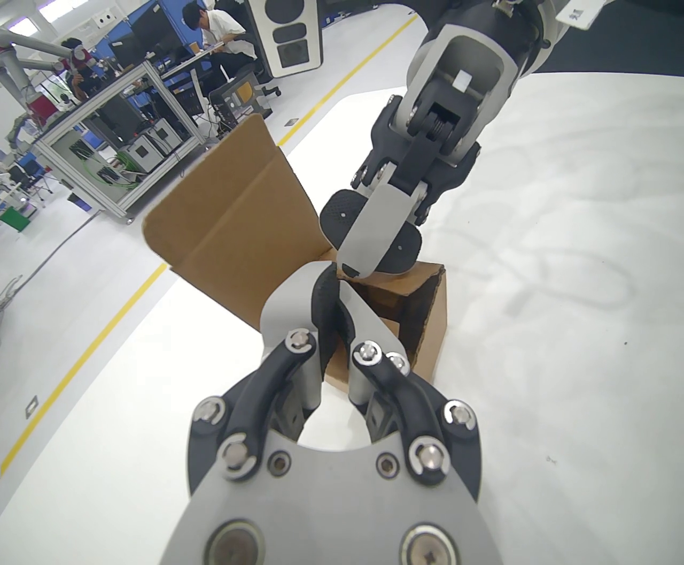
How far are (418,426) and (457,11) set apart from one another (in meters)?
0.182

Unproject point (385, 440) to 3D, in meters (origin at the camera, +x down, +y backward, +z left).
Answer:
(0.038, -0.062, -0.013)

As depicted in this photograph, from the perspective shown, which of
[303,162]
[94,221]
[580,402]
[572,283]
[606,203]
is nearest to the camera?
[580,402]

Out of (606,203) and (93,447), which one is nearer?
(606,203)

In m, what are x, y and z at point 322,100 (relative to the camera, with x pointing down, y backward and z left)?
(-1.782, -2.402, 0.108)

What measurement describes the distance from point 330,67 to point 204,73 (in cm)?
143.5

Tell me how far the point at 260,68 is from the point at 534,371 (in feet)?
12.668

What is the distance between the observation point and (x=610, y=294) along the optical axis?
0.571ft

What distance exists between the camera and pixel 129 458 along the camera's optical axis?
9.80 inches

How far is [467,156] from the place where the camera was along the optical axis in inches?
4.55

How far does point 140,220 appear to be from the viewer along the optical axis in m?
2.349

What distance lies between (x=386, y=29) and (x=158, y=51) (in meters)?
2.727

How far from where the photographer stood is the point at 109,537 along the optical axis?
0.206 m

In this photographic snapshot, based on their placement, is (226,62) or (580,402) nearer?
(580,402)

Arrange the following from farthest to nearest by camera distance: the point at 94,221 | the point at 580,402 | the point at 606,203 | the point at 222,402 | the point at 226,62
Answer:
the point at 94,221 > the point at 226,62 > the point at 606,203 > the point at 580,402 > the point at 222,402

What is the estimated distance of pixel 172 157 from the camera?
98.51 inches

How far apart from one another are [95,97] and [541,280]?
10.545ft

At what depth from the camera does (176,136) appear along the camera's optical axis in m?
2.519

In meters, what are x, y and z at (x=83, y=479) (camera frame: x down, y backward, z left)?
(0.215, -0.253, 0.279)

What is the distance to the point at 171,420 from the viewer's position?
256 mm

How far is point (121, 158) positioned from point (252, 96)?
4.723 feet

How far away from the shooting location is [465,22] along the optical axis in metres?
0.110

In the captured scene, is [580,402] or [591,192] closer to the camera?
[580,402]
